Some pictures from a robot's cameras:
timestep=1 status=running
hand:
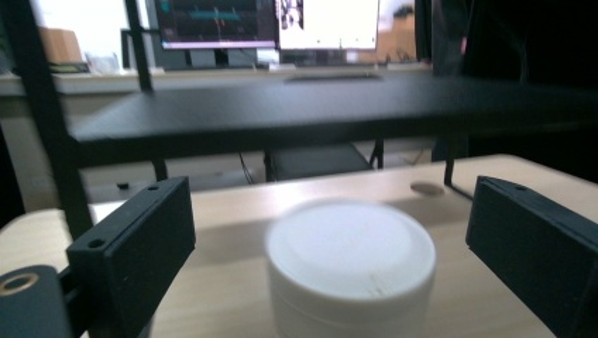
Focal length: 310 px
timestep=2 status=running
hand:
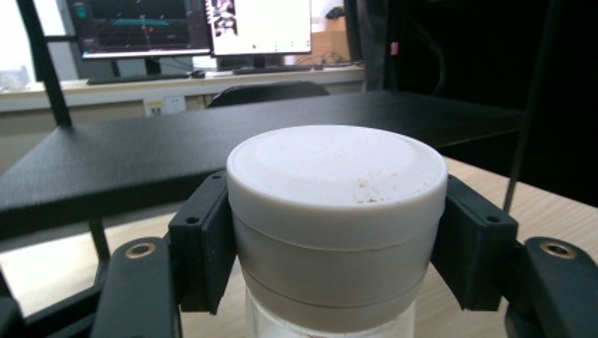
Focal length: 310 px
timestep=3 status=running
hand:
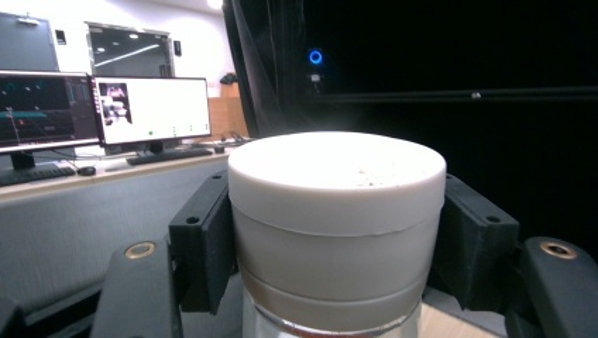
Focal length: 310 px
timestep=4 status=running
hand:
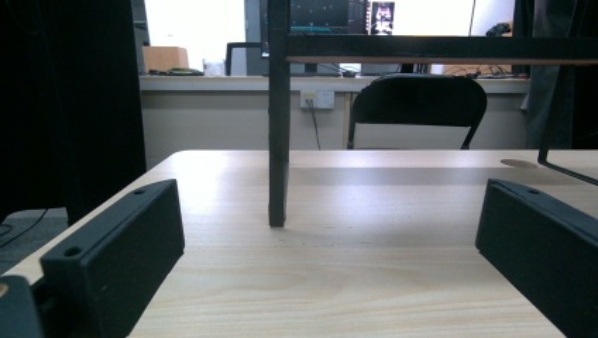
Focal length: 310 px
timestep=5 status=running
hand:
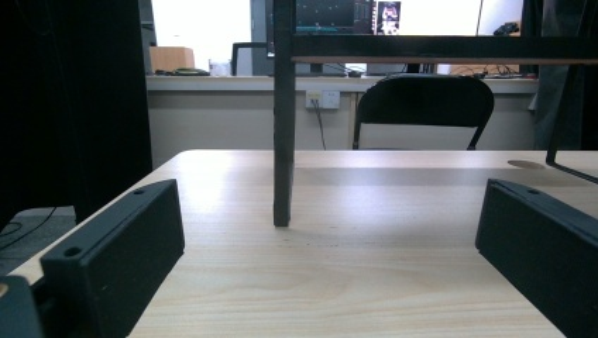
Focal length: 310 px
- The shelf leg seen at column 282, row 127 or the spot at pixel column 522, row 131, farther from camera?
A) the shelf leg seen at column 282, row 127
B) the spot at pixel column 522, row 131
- B) the spot at pixel column 522, row 131
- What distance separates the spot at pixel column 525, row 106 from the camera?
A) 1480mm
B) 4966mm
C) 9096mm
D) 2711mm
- A) 1480mm
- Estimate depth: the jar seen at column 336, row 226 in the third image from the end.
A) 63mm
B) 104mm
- A) 63mm
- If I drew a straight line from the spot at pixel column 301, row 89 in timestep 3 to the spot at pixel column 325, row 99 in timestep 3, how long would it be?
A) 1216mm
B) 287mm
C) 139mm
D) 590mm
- C) 139mm
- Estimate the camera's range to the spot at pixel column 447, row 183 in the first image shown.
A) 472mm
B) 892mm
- A) 472mm
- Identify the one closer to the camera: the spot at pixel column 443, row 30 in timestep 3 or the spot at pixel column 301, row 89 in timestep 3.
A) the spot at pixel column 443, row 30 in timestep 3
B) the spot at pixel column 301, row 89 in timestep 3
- A) the spot at pixel column 443, row 30 in timestep 3
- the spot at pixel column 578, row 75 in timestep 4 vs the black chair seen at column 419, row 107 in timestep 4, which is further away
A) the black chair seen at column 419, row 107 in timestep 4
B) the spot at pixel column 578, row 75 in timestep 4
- B) the spot at pixel column 578, row 75 in timestep 4
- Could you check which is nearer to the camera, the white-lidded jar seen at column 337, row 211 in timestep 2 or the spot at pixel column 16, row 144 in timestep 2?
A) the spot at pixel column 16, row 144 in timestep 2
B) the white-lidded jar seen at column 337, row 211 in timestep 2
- B) the white-lidded jar seen at column 337, row 211 in timestep 2
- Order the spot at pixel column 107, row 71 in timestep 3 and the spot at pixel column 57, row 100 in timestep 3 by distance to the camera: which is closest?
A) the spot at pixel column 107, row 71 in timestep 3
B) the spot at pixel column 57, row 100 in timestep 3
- B) the spot at pixel column 57, row 100 in timestep 3
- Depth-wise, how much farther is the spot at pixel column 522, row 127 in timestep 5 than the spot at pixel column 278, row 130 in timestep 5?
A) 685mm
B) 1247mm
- B) 1247mm
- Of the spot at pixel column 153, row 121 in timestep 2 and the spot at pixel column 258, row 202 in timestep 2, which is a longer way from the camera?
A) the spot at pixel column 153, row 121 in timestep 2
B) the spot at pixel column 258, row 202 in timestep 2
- A) the spot at pixel column 153, row 121 in timestep 2
